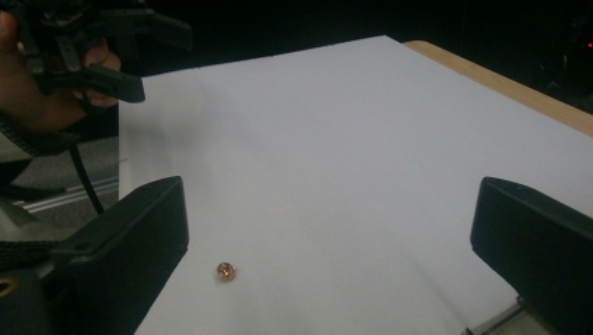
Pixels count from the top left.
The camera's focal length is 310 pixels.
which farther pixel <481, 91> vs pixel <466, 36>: pixel <466, 36>
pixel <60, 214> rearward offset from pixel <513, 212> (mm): 1082
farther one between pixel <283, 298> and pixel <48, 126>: pixel <48, 126>
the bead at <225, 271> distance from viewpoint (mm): 226
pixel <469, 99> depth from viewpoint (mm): 424
